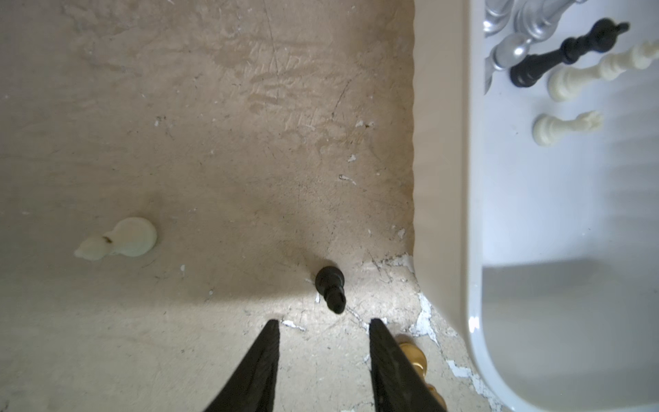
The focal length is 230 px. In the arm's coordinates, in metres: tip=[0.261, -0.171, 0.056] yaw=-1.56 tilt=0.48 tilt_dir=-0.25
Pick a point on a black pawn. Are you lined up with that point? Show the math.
Black pawn: pixel (330, 289)
Where the gripper would land: (318, 294)
Offset right in the picture ≈ 0.005 m
Offset up in the picture ≈ 0.007 m
Picture right, in the arm's axes = (cos(yaw), sin(yaw)) = (cos(-1.56), sin(-1.56)) = (0.011, -1.000)
Picture up, in the arm's axes = (-sin(yaw), cos(yaw)) = (1.000, 0.011)
Move = offset right * picture right + offset up * picture up = 0.005 * (0.011, -1.000) + 0.007 * (1.000, 0.011) = (0.007, -0.005) m
Target = tip + move = (0.261, -0.171) + (0.007, -0.005) = (0.268, -0.176) m
Distance to move = sqrt(0.007^2 + (-0.005)^2) = 0.009 m
Lined up (within 0.02 m)? 0.009 < 0.02, so yes
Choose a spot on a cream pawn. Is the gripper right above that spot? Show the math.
Cream pawn: pixel (121, 237)
Where the gripper would land: (318, 294)
Offset right in the picture ≈ -0.095 m
Offset up in the picture ≈ 0.035 m
Picture right, in the arm's axes = (cos(yaw), sin(yaw)) = (cos(-1.56), sin(-1.56)) = (0.011, -1.000)
Picture up, in the arm's axes = (-sin(yaw), cos(yaw)) = (1.000, 0.011)
Move = offset right * picture right + offset up * picture up = -0.095 * (0.011, -1.000) + 0.035 * (1.000, 0.011) = (0.034, 0.095) m
Target = tip + move = (0.261, -0.171) + (0.034, 0.095) = (0.295, -0.076) m
Distance to move = sqrt(0.034^2 + 0.095^2) = 0.101 m
Lined up (within 0.02 m)? 0.101 >= 0.02, so no
